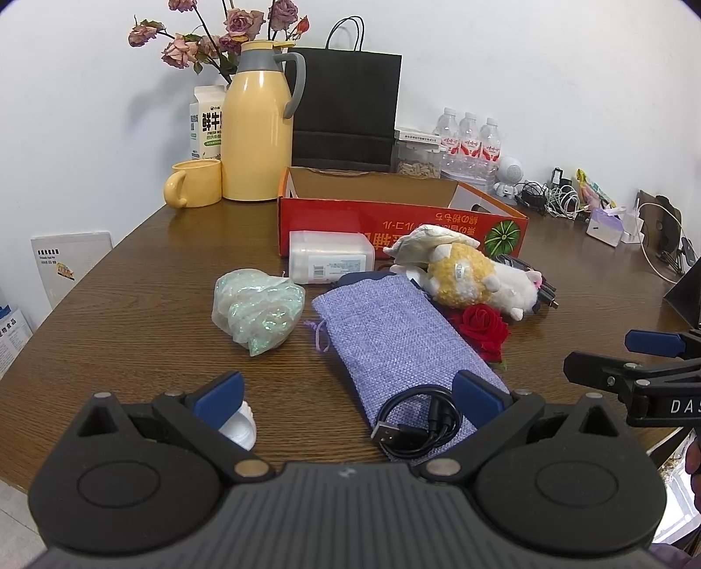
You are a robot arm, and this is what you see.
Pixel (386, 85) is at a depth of 60.7 cm.
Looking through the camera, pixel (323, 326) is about 23.5 cm away.
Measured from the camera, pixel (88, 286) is 29.5 cm away.
